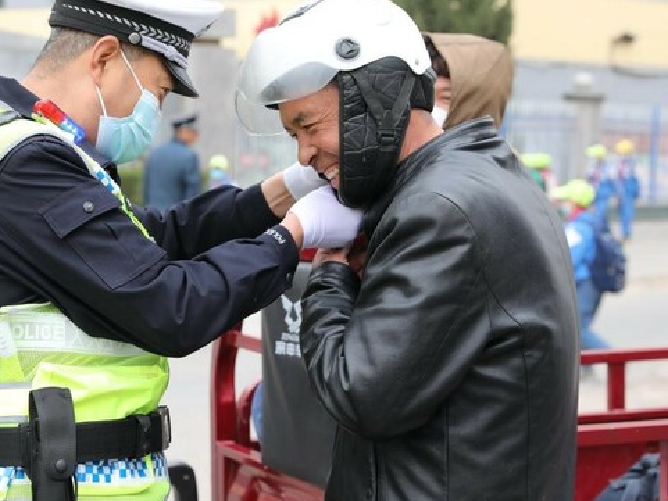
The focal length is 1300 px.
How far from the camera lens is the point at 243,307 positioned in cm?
236

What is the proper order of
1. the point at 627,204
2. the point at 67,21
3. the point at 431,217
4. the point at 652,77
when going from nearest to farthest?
the point at 431,217, the point at 67,21, the point at 627,204, the point at 652,77

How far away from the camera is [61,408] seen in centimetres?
223

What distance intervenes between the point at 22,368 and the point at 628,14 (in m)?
27.0

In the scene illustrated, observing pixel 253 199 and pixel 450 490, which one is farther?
pixel 253 199

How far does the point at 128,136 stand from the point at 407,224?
2.37 ft

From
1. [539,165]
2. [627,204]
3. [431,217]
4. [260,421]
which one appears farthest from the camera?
[627,204]

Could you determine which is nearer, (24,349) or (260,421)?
(24,349)

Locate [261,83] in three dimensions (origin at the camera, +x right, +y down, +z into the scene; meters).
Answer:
(-0.13, -0.29, 2.26)

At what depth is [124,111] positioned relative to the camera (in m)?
2.51

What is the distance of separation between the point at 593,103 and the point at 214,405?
22323 mm

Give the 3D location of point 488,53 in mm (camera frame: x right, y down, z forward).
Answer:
(472, -605, 4002)

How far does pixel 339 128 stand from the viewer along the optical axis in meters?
2.21

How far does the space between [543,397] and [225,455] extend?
1.71m

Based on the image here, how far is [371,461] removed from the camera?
7.10 ft

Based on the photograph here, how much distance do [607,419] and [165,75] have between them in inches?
73.7

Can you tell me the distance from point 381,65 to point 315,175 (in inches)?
28.1

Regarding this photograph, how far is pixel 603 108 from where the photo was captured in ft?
85.5

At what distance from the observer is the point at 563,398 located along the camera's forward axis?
2.15m

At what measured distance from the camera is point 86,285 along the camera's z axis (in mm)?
2220

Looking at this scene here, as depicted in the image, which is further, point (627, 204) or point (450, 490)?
point (627, 204)

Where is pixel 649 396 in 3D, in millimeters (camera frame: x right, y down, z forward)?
(2221, 1028, 9268)

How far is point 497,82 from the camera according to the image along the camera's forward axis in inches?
157
